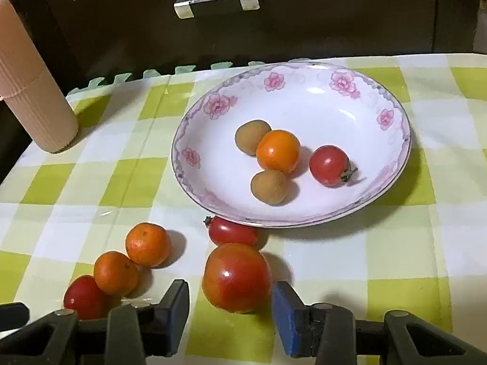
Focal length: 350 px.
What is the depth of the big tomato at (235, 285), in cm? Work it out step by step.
Actual size ≈ 4.2 cm
Edge pixels: (228, 311), (247, 245)
Apparent size = √((247 - 228)² + (311 - 245)²) = 69 px
Distance = focal length · actual size / apparent size = 350 · 4.2 / 69 = 21.3 cm
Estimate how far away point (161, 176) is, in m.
0.309
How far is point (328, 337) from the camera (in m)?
0.079
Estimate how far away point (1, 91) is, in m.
0.288
